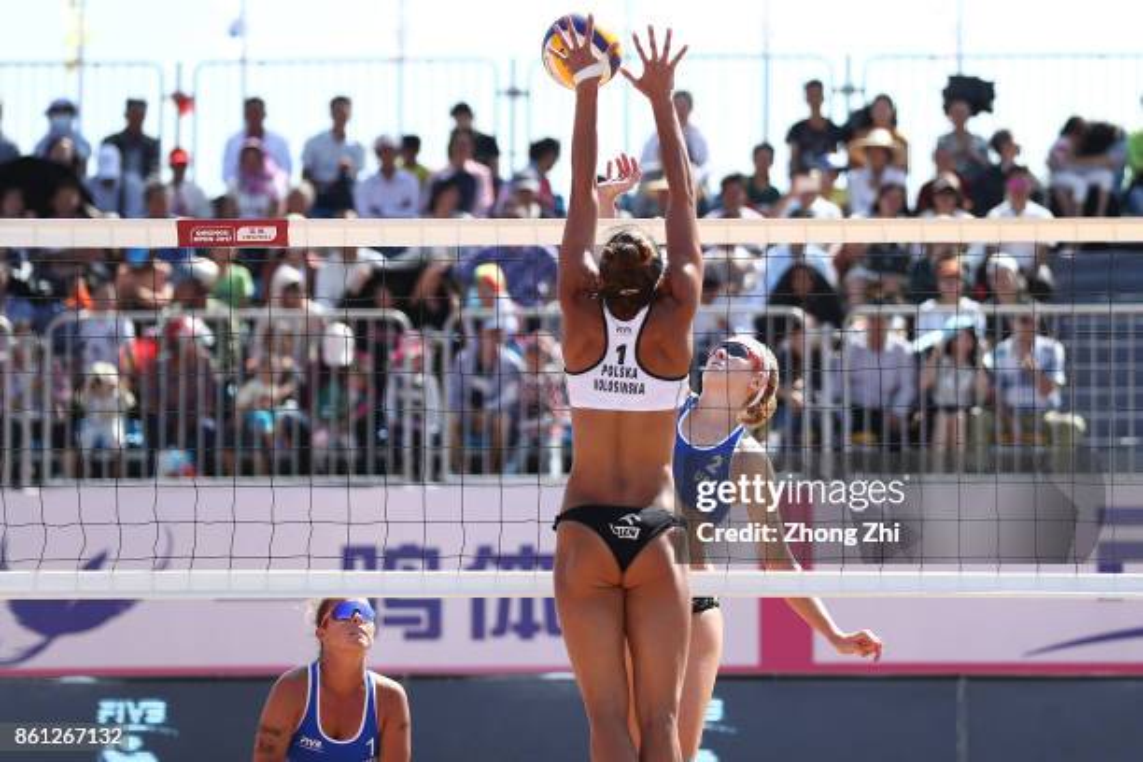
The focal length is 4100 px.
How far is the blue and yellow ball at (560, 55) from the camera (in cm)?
1287.5
